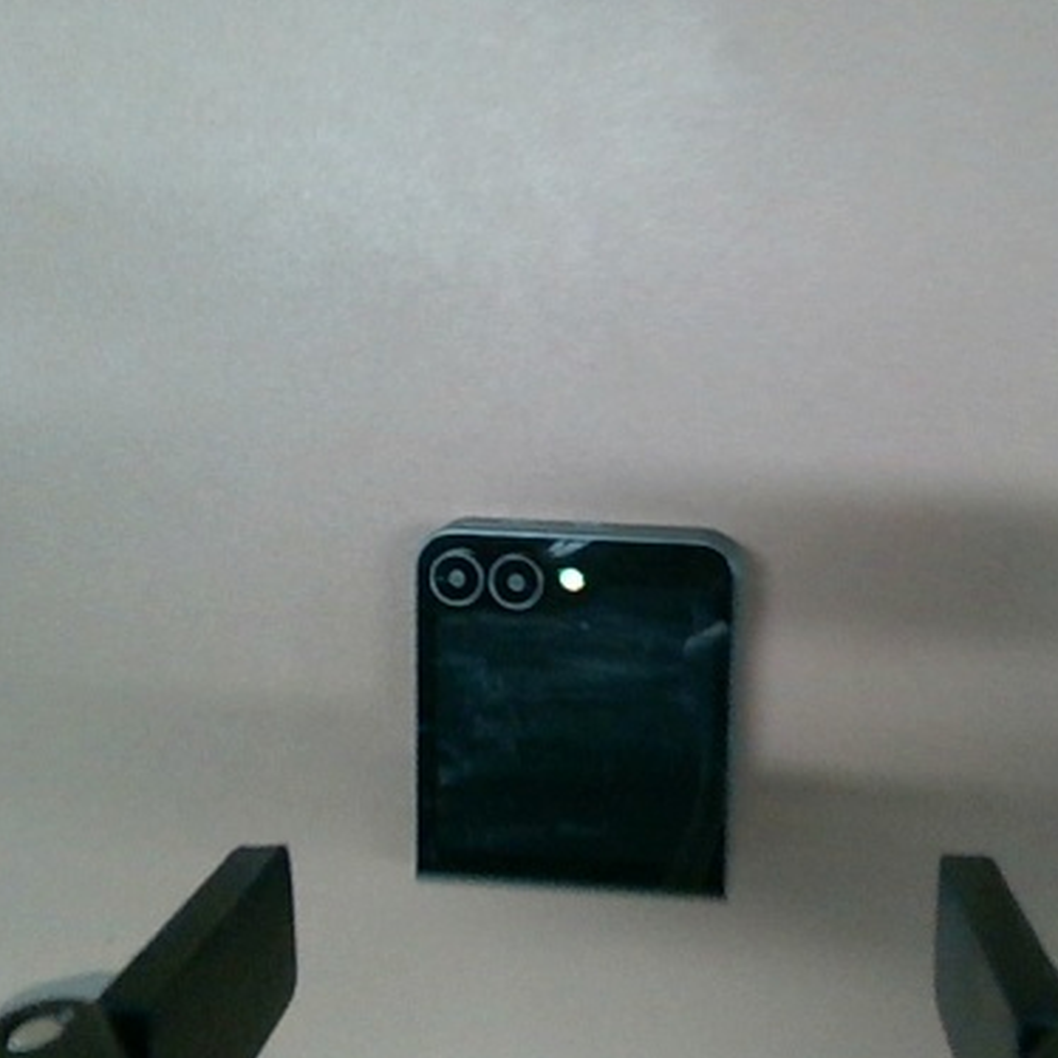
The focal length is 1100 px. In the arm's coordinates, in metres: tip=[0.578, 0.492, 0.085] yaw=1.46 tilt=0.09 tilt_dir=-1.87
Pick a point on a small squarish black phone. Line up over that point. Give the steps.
Small squarish black phone: pixel (575, 711)
Going straight down, the gripper lands at: (674, 722)
Gap right in the picture ≈ -0.022 m
Gap up in the picture ≈ 0.002 m
Picture right, in the arm's axes = (cos(yaw), sin(yaw)) = (cos(1.46), sin(1.46)) = (0.111, 0.994)
Picture up, in the arm's axes = (-sin(yaw), cos(yaw)) = (-0.994, 0.111)
Move = gap right · picture right + gap up · picture up = -0.022 · (0.111, 0.994) + 0.002 · (-0.994, 0.111) = (-0.004, -0.022) m
Target = tip + move = (0.578, 0.492) + (-0.004, -0.022) = (0.574, 0.470) m
Distance to move = √((-0.004)² + (-0.022)²) = 0.022 m
Lined up to begin with (within 0.02 m)? 0.022 ≥ 0.02, so no
